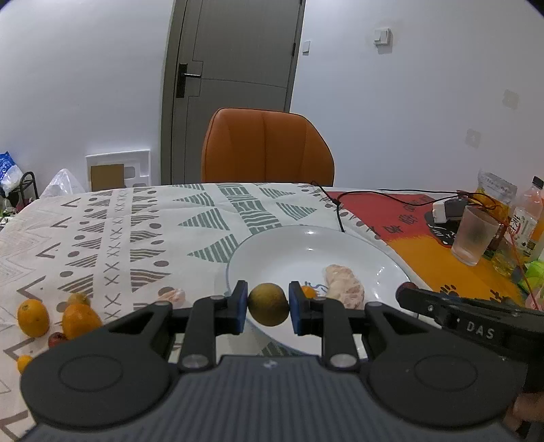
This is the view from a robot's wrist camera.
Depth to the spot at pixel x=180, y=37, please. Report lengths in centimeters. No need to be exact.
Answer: 119
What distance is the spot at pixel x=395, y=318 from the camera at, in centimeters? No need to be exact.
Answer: 8
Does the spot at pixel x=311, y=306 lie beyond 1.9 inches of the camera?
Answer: yes
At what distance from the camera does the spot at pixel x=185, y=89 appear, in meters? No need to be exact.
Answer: 1.39
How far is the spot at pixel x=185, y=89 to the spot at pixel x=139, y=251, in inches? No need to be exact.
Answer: 58
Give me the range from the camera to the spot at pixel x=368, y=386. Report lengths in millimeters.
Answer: 49
